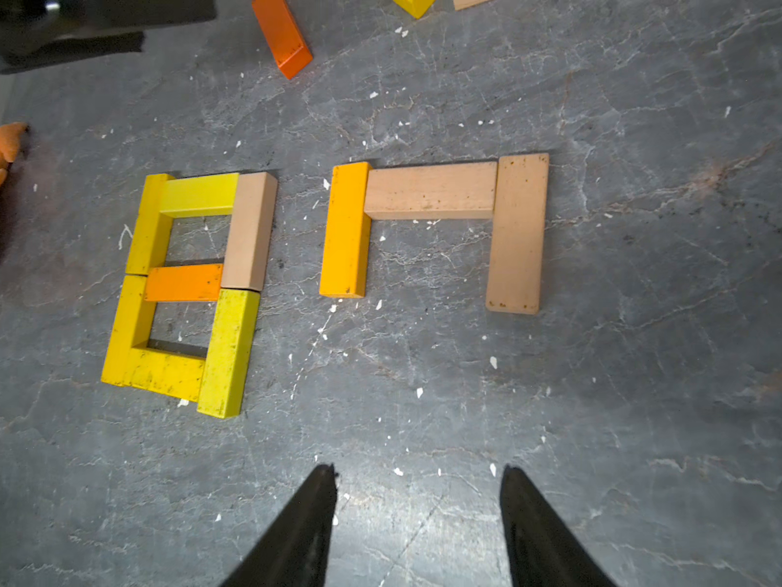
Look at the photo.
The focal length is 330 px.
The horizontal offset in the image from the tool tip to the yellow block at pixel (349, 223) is 5.4 cm left.
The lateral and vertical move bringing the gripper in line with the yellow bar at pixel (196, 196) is 20.2 cm left and 3.0 cm up.
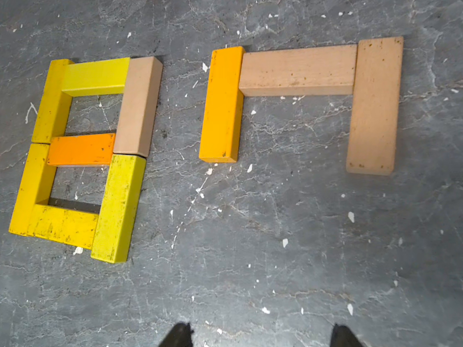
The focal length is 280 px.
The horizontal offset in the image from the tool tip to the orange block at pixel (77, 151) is 18.9 cm left.
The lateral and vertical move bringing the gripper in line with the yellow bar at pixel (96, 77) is 17.6 cm left and 4.8 cm up.
